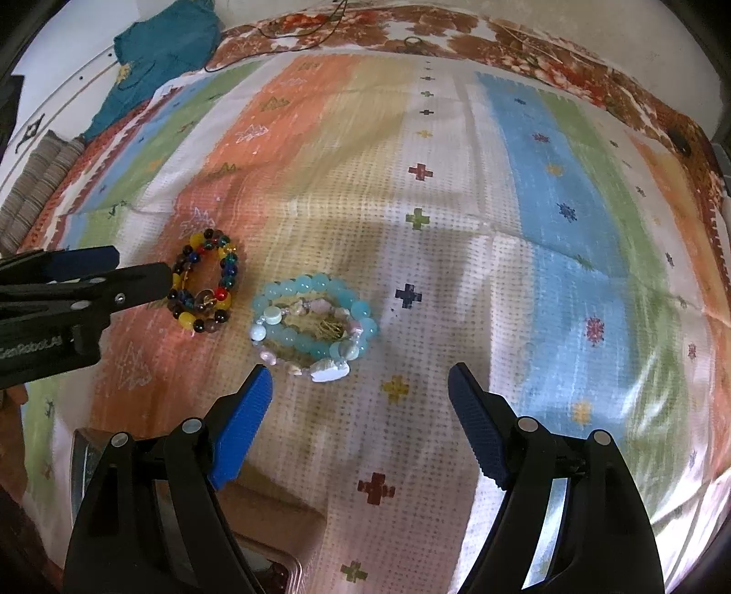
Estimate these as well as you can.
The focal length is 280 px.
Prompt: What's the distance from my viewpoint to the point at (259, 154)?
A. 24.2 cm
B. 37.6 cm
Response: A

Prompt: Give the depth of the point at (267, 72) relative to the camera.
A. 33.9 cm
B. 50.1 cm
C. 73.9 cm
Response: A

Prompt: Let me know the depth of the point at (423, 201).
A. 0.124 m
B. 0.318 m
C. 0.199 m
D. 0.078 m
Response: C

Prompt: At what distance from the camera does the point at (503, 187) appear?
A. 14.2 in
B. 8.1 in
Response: B

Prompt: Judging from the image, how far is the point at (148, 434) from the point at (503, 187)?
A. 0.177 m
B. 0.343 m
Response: B

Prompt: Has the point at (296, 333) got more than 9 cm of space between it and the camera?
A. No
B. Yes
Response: B

